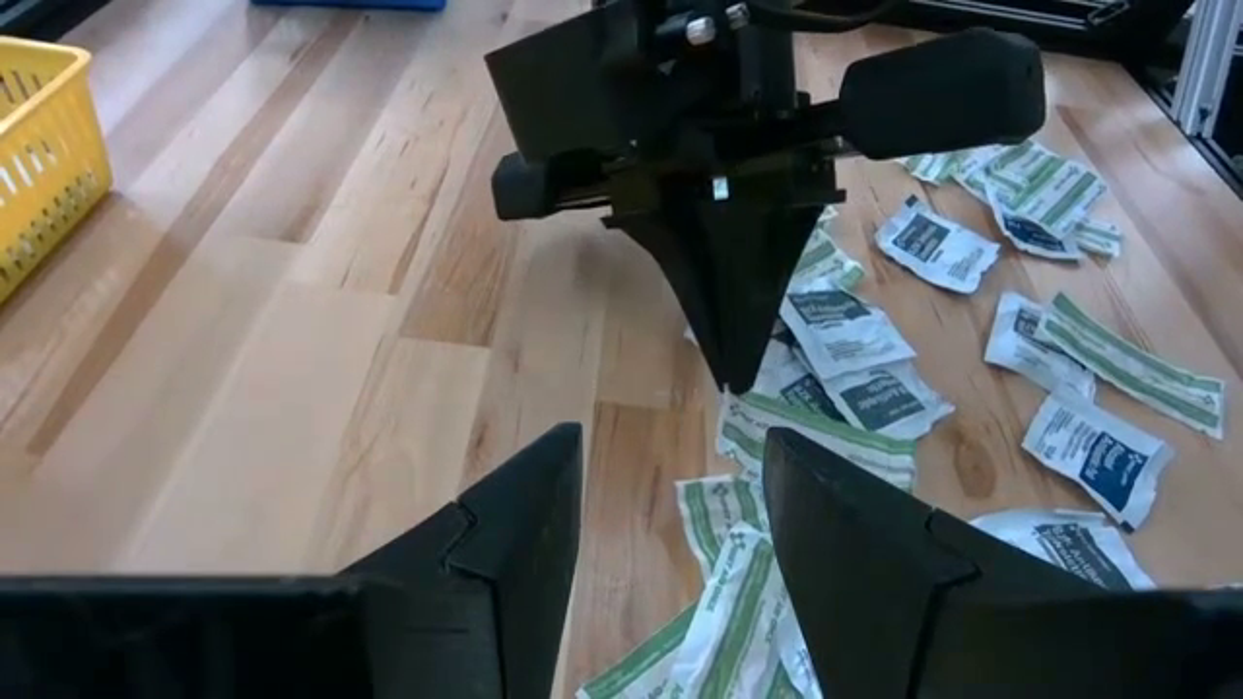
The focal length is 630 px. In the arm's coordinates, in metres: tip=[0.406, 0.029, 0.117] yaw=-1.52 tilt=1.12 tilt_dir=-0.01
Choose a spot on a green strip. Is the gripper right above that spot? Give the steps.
Green strip: at (636, 661)
Where the gripper would land: (617, 669)
Offset right in the image ≈ 0.005 m
Offset up in the image ≈ 0.003 m
Image right, in the arm's axes = (cos(yaw), sin(yaw)) = (cos(-1.52), sin(-1.52)) = (0.051, -0.999)
Image up, in the arm's axes = (-sin(yaw), cos(yaw)) = (0.999, 0.051)
Move = offset right × image right + offset up × image up = 0.005 × (0.051, -0.999) + 0.003 × (0.999, 0.051) = (0.003, -0.005) m
Goal = tip + move = (0.406, 0.029) + (0.003, -0.005) = (0.409, 0.024) m
Length of the move = √(0.003² + (-0.005)²) = 0.006 m
Lined up (within 0.02 m)? 0.006 < 0.02, so yes
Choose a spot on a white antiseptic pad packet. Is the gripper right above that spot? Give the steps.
White antiseptic pad packet: at (1094, 447)
Where the gripper would land: (617, 669)
Offset right in the image ≈ 0.199 m
Offset up in the image ≈ 0.090 m
Image right, in the arm's axes = (cos(yaw), sin(yaw)) = (cos(-1.52), sin(-1.52)) = (0.051, -0.999)
Image up, in the arm's axes = (-sin(yaw), cos(yaw)) = (0.999, 0.051)
Move = offset right × image right + offset up × image up = 0.199 × (0.051, -0.999) + 0.090 × (0.999, 0.051) = (0.100, -0.194) m
Goal = tip + move = (0.406, 0.029) + (0.100, -0.194) = (0.506, -0.165) m
Length of the move = √(0.100² + (-0.194)²) = 0.218 m
Lined up (within 0.02 m)? 0.218 ≥ 0.02, so no
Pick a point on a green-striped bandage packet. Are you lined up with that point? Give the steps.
Green-striped bandage packet: at (1185, 395)
Where the gripper would land: (617, 669)
Offset right in the image ≈ 0.262 m
Offset up in the image ≈ 0.123 m
Image right, in the arm's axes = (cos(yaw), sin(yaw)) = (cos(-1.52), sin(-1.52)) = (0.051, -0.999)
Image up, in the arm's axes = (-sin(yaw), cos(yaw)) = (0.999, 0.051)
Move = offset right × image right + offset up × image up = 0.262 × (0.051, -0.999) + 0.123 × (0.999, 0.051) = (0.136, -0.255) m
Goal = tip + move = (0.406, 0.029) + (0.136, -0.255) = (0.542, -0.226) m
Length of the move = √(0.136² + (-0.255)²) = 0.289 m
Lined up (within 0.02 m)? 0.289 ≥ 0.02, so no
